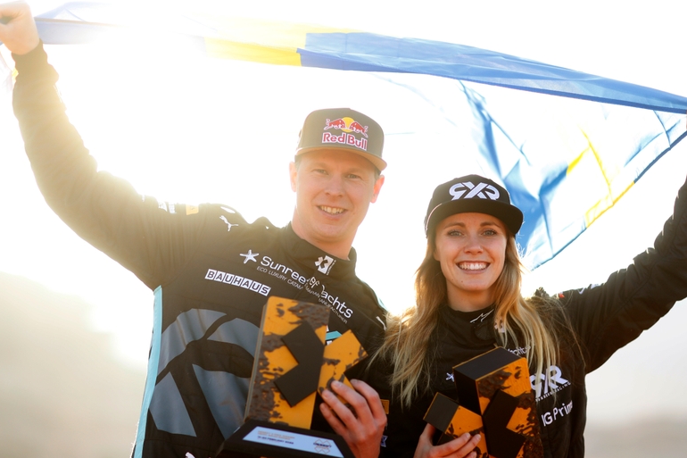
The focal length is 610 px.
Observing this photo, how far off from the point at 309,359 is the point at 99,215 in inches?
51.3

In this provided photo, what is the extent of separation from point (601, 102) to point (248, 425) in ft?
7.84

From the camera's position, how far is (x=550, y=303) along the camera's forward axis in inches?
126

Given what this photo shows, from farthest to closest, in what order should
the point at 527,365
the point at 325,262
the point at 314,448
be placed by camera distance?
the point at 325,262 > the point at 527,365 > the point at 314,448

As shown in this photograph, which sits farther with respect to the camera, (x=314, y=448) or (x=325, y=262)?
(x=325, y=262)

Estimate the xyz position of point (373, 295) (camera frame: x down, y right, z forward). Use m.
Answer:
(0.38, 0.17, 3.55)

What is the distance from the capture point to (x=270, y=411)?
2.27 metres

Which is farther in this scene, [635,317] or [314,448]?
[635,317]

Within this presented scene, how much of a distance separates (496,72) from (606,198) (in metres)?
1.09

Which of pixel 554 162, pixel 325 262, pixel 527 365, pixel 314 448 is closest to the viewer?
pixel 314 448

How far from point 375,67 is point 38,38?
164 centimetres

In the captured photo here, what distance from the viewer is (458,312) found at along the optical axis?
322 cm

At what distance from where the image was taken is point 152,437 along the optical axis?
275cm

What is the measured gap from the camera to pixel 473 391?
2508 mm

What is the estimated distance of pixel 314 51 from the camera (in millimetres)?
3311

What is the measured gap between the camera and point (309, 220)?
3340mm

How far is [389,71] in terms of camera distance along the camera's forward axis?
3.27 m

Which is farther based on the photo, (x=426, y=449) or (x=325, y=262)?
(x=325, y=262)

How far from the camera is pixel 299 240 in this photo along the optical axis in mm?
3285

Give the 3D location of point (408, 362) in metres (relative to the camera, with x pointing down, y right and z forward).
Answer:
(0.67, 0.32, 3.03)

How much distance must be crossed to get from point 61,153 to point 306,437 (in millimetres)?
1737

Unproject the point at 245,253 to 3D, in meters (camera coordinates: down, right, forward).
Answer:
(0.13, -0.50, 3.16)

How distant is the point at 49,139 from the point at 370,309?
183 centimetres
